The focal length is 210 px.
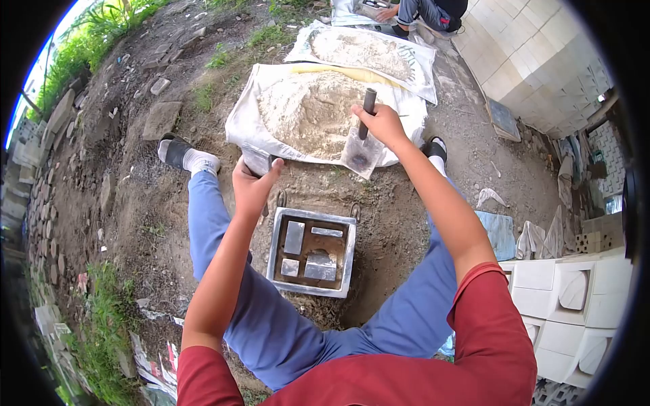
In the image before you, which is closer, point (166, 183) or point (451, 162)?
point (166, 183)

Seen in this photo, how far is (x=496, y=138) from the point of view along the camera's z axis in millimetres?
897

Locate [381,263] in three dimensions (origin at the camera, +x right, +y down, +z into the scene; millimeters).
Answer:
(227, 199, 735)

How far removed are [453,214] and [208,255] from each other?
477 millimetres

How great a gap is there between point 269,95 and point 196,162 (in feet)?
1.379

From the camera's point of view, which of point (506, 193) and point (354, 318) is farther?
point (506, 193)

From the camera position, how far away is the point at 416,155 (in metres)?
0.360

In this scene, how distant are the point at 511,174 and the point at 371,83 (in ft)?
3.304

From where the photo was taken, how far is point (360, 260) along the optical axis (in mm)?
723

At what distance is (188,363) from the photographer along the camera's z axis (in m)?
0.195

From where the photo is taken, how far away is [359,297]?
69.9 centimetres

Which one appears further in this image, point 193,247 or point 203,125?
point 203,125

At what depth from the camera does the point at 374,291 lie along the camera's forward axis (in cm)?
71.4

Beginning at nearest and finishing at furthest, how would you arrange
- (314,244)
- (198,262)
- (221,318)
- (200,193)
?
(221,318) → (198,262) → (200,193) → (314,244)

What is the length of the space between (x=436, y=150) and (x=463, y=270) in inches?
25.42

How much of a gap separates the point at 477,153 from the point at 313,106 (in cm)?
88.5

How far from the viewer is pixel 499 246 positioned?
0.771 metres

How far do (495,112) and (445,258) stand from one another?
1.204 metres

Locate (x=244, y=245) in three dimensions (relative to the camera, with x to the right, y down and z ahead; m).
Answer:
(-0.140, 0.065, 0.361)

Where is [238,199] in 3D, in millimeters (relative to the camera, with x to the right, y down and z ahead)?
(-151, -20, 363)

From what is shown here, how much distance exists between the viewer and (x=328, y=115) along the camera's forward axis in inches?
30.99

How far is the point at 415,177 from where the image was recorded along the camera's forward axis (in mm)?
368

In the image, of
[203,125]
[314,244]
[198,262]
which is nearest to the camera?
[198,262]
